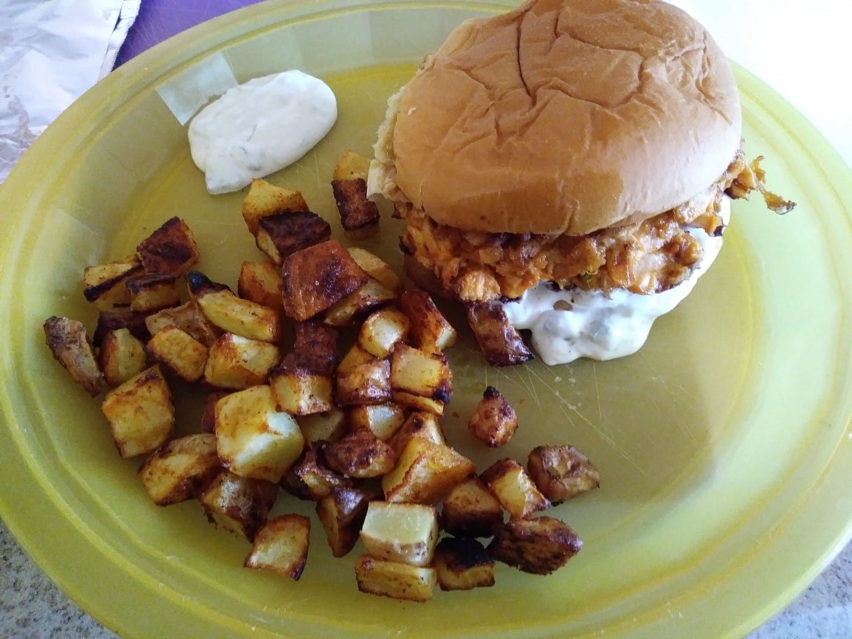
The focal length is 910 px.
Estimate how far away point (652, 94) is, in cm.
23.5
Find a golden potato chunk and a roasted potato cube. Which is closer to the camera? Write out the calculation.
Golden potato chunk: at (140, 413), depth ≈ 25.1 cm
Roasted potato cube: at (535, 545), depth ≈ 22.4 cm
Depths: 22.4 < 25.1
Answer: roasted potato cube
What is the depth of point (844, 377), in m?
0.263
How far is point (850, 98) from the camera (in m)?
0.363
